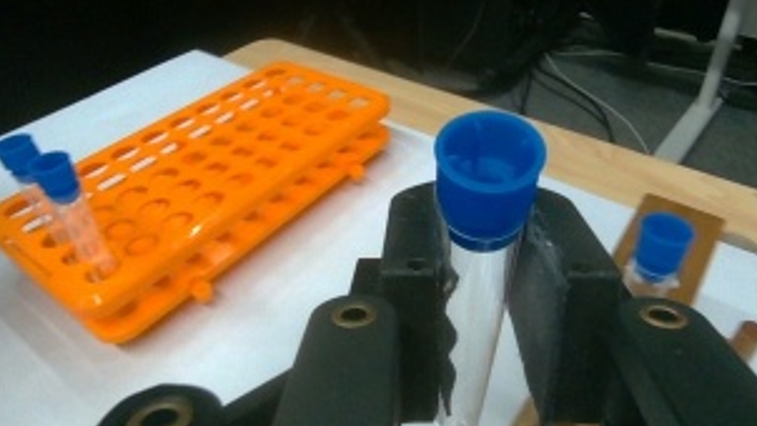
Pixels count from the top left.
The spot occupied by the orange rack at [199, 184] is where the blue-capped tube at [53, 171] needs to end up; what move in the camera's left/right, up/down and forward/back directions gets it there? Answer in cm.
2 centimeters to the right, then 0 centimeters down, then 10 centimeters forward
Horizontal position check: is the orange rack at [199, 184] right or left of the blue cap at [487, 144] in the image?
left
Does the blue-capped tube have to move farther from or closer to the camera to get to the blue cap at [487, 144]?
closer
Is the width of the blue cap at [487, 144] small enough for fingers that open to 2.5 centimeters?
yes
